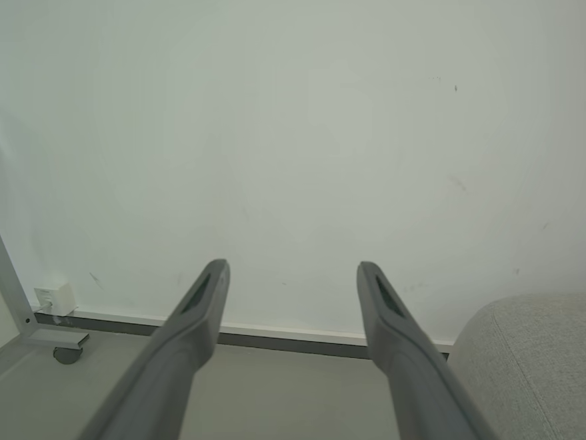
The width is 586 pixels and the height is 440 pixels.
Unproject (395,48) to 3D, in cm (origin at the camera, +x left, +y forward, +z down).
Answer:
(-16.7, 55.6, -28.2)

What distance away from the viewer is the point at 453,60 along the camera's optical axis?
1.776ft

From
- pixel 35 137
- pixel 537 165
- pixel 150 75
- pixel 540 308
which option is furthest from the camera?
pixel 35 137

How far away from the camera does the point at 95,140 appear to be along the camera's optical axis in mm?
747

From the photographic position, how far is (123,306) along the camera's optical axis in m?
0.893

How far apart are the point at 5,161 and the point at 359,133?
885mm

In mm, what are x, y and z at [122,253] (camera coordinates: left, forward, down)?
(440, 833, 86)

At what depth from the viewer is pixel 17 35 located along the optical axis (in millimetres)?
711

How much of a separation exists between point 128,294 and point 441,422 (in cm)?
96.3

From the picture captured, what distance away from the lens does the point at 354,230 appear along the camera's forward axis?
67.0cm

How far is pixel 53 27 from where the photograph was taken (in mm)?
686

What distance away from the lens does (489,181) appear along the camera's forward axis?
0.582 m

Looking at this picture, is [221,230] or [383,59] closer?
[383,59]

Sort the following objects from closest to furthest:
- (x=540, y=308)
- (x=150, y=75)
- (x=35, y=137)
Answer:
(x=540, y=308), (x=150, y=75), (x=35, y=137)

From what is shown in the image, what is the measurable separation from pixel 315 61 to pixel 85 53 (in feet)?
1.568

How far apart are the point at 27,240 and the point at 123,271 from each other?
308mm

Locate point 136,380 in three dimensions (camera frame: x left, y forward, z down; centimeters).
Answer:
(3.2, 6.3, 3.3)

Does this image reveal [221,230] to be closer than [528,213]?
No

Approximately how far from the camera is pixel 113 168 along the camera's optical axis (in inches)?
29.83

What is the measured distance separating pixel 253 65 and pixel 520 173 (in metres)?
0.513

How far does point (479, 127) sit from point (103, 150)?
2.525 ft

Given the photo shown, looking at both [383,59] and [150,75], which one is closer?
[383,59]

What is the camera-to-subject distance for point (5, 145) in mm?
813
